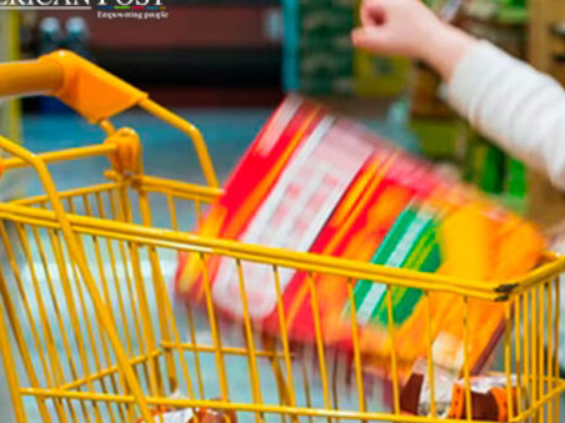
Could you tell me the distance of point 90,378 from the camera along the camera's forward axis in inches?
59.6

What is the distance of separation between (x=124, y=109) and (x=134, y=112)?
939 cm

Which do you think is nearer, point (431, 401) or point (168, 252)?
point (431, 401)

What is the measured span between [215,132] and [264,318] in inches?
347

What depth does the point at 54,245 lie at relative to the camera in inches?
54.6

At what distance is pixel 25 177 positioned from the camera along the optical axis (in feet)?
24.2

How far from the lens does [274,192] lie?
1505 mm

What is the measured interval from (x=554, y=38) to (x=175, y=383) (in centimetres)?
356

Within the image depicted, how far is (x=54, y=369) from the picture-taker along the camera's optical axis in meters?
1.52

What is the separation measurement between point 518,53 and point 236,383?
240cm

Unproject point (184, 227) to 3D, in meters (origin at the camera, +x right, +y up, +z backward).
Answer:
(-0.37, -0.06, -6.61)

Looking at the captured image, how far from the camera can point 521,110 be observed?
175 cm

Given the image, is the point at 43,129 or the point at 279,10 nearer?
the point at 43,129

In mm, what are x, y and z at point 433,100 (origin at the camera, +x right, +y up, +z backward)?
(741, 548, -8491)

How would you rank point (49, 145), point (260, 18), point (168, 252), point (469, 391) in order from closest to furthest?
point (469, 391), point (168, 252), point (49, 145), point (260, 18)

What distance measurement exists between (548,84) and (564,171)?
3.6 inches

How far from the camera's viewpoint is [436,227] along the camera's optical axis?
1.46m

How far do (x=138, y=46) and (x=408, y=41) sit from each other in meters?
11.0

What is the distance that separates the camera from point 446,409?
140cm

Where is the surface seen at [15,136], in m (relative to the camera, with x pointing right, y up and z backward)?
(-1.10, 0.31, -7.26)

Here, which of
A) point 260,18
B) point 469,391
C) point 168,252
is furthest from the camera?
point 260,18

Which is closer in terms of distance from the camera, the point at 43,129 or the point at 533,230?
the point at 533,230

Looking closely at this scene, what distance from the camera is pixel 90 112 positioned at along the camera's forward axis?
1.70 m
